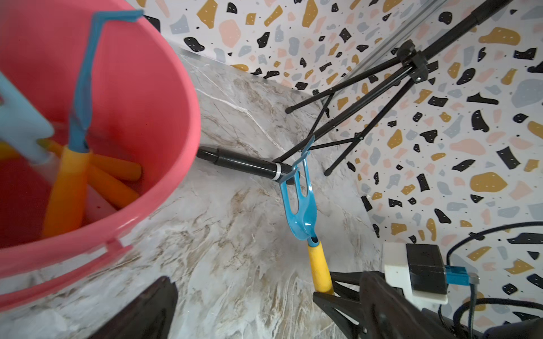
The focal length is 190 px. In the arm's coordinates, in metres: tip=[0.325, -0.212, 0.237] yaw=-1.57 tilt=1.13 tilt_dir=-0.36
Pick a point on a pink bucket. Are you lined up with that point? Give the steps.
Pink bucket: pixel (146, 117)
Where the gripper would land if it went straight down: (165, 292)
Offset right in the image ≈ -0.084 m
Offset up in the image ≈ 0.155 m
Image right, in the arm's axes = (cos(yaw), sin(yaw)) = (cos(-1.57), sin(-1.57)) = (0.001, -1.000)
Image up, in the arm's axes = (-sin(yaw), cos(yaw)) = (1.000, 0.001)
Move = offset right × image right + offset up × image up = -0.084 × (0.001, -1.000) + 0.155 × (1.000, 0.001) = (0.155, 0.084) m
New position = tip + move = (0.325, -0.212) + (0.155, 0.084) = (0.480, -0.128) m
Distance to move = √(0.155² + 0.084²) = 0.176 m
Lined up (within 0.02 m)? 0.176 ≥ 0.02, so no
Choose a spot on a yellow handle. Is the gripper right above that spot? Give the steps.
Yellow handle: pixel (319, 266)
Where the gripper would land if it went straight down: (165, 292)
Offset right in the image ≈ 0.131 m
Offset up in the image ≈ 0.025 m
Image right, in the arm's axes = (cos(yaw), sin(yaw)) = (cos(-1.57), sin(-1.57)) = (0.001, -1.000)
Image up, in the arm's axes = (-sin(yaw), cos(yaw)) = (1.000, 0.001)
Move = offset right × image right + offset up × image up = 0.131 × (0.001, -1.000) + 0.025 × (1.000, 0.001) = (0.025, -0.131) m
New position = tip + move = (0.325, -0.212) + (0.025, -0.131) = (0.350, -0.343) m
Distance to move = √(0.025² + (-0.131)²) = 0.133 m
Lined up (within 0.02 m)? 0.133 ≥ 0.02, so no
